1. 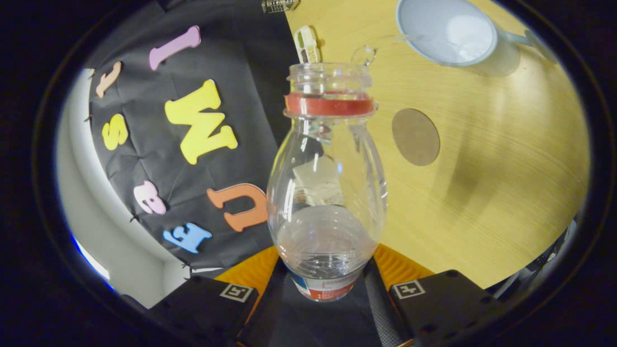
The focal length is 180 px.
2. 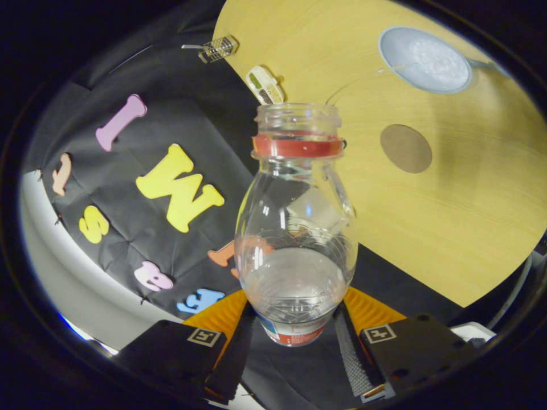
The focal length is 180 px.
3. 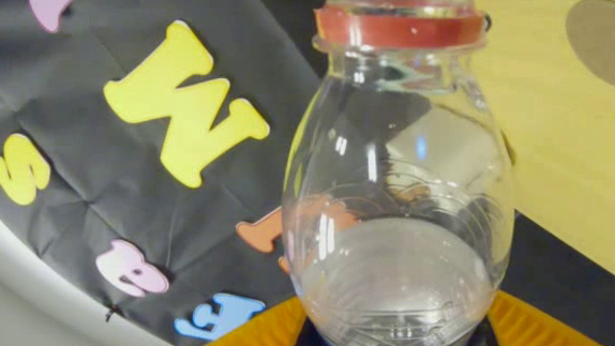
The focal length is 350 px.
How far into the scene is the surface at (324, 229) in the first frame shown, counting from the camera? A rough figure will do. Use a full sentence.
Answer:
From where the picture was taken, the surface at (324, 229) in the first frame shown is about 3 in away.
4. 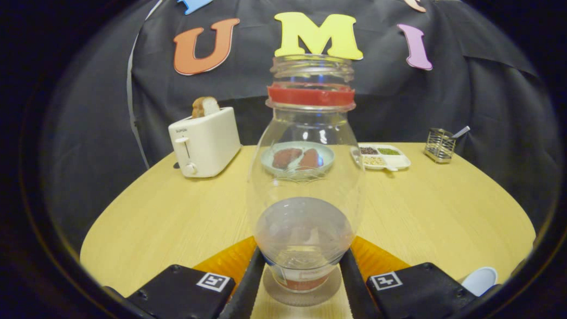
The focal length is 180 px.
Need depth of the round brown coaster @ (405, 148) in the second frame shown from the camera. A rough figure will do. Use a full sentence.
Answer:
The depth at the round brown coaster @ (405, 148) in the second frame shown is 9 in.
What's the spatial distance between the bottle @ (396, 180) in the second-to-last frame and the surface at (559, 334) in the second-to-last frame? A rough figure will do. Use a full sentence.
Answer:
Taking depth into account, the bottle @ (396, 180) in the second-to-last frame and the surface at (559, 334) in the second-to-last frame are 3 in apart.
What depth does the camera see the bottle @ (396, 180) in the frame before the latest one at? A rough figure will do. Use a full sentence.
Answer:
The range from the camera to the bottle @ (396, 180) in the frame before the latest one is 3 in.
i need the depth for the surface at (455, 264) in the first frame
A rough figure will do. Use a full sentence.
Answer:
The estimated depth of the surface at (455, 264) in the first frame from the camera is 8 in.
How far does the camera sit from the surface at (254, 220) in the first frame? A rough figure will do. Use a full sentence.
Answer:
Along the camera's viewing axis, the surface at (254, 220) in the first frame is 34 in out.
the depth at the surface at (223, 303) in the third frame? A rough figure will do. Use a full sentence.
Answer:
Along the camera's viewing axis, the surface at (223, 303) in the third frame is 38 in out.
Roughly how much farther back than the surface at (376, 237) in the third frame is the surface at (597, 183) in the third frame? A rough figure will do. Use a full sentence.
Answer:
The surface at (597, 183) in the third frame sits deeper in the scene than the surface at (376, 237) in the third frame, by 10 in.
